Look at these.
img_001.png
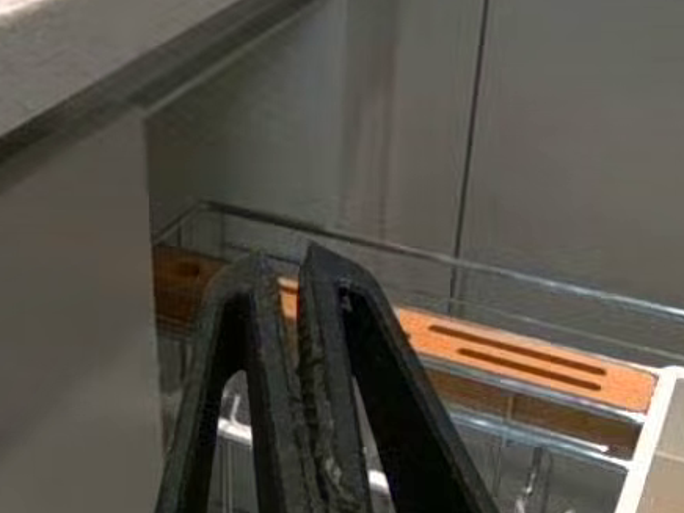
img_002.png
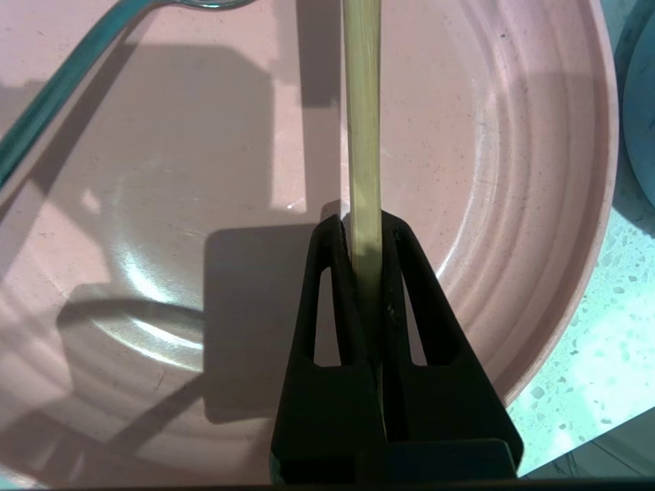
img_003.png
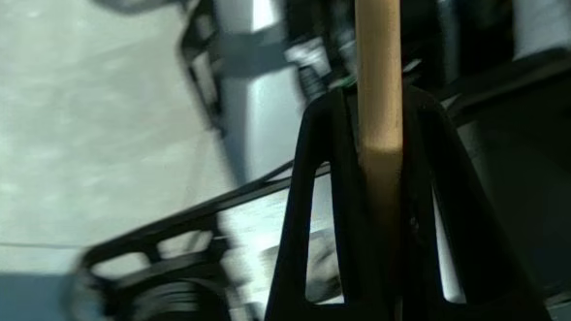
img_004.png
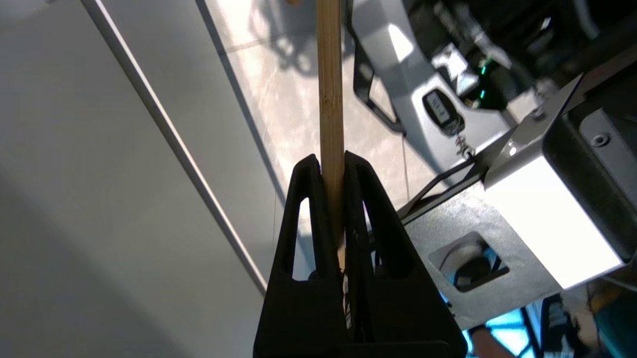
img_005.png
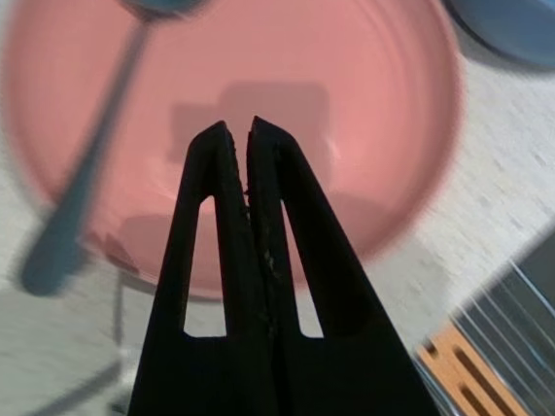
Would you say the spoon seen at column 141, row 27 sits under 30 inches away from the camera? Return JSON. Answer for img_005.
{"result": true}
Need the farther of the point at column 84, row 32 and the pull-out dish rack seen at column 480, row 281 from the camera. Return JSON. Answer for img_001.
{"result": "pull-out dish rack seen at column 480, row 281"}
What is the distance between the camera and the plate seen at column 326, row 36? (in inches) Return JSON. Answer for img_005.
{"result_in": 11.8}
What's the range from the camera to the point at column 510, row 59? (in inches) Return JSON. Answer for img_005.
{"result_in": 12.9}
